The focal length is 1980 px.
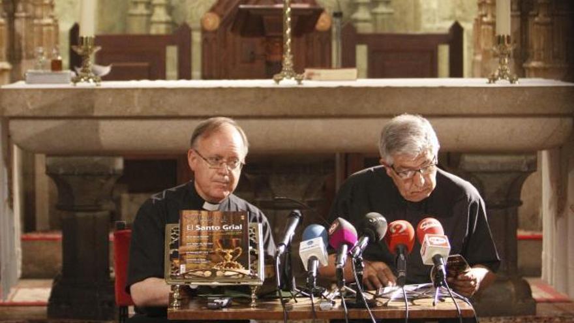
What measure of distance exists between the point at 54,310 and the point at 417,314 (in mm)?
4805

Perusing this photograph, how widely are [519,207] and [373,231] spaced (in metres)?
7.14

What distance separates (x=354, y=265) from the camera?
595cm

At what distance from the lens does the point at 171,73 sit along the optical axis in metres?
15.5

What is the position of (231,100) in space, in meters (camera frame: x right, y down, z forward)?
(-0.28, -0.31, 9.98)

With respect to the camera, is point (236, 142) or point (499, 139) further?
point (499, 139)

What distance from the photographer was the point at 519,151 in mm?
10366

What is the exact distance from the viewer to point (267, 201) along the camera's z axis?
1050cm

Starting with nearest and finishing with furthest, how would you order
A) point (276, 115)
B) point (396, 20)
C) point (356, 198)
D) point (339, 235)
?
point (339, 235), point (356, 198), point (276, 115), point (396, 20)

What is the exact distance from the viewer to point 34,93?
9.99m

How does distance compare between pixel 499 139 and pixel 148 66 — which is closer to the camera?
pixel 499 139

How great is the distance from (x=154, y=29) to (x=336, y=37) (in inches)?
74.8

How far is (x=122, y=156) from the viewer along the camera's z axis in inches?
423

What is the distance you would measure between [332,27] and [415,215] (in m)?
8.45

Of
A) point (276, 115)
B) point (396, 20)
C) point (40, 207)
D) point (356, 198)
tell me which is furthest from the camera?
point (396, 20)

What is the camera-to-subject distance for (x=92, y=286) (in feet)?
34.6

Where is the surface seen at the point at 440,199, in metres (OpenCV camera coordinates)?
(0.56, 0.14, 7.16)

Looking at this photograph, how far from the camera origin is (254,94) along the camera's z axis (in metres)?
9.99

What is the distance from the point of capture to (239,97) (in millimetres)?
9977

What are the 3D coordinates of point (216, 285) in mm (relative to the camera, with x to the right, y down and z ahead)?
(-220, 385, 6146)

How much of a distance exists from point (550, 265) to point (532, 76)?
7.87 ft

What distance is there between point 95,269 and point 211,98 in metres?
1.27

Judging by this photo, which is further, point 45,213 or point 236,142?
point 45,213
